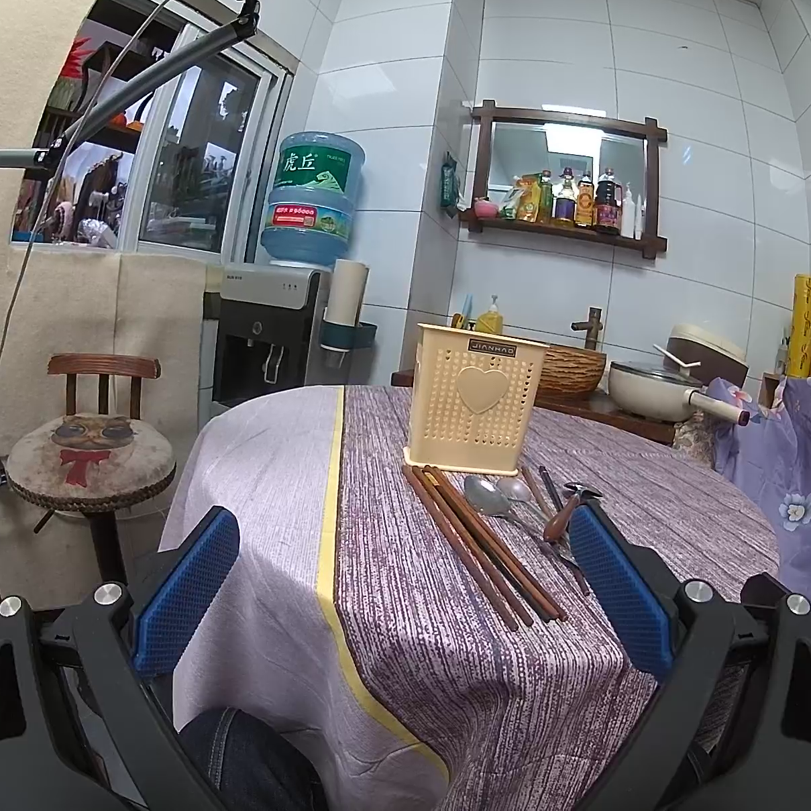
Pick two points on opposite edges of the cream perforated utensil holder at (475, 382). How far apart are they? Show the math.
Actual span ≈ 13.5 cm
Edges: (413, 393), (532, 409)
Apparent span = √((532 - 413)² + (409 - 393)²) = 120 px
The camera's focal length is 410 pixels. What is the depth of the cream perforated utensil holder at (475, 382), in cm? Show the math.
Distance = focal length · actual span / apparent span = 410 · 13.5 / 120 = 46.1 cm
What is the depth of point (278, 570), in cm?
23.4
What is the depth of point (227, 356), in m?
1.106
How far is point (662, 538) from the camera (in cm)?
32.0
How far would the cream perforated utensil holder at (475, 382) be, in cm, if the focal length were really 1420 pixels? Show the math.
Distance = focal length · actual span / apparent span = 1420 · 13.5 / 120 = 159.8 cm
